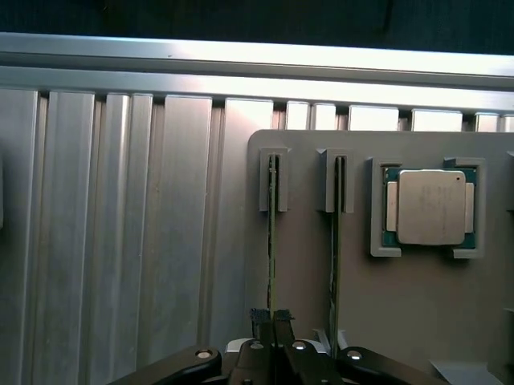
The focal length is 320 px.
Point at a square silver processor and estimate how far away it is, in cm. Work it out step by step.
Pixel: (430, 194)
Edges: (431, 170), (431, 245)
Apparent size = 245 - 170 = 75 px
True size ≈ 4.3 cm
Depth = focal length · true size / apparent size = 320 · 4.3 / 75 = 18.3 cm
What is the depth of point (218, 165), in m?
0.206
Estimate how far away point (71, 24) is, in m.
1.069
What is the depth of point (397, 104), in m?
0.201
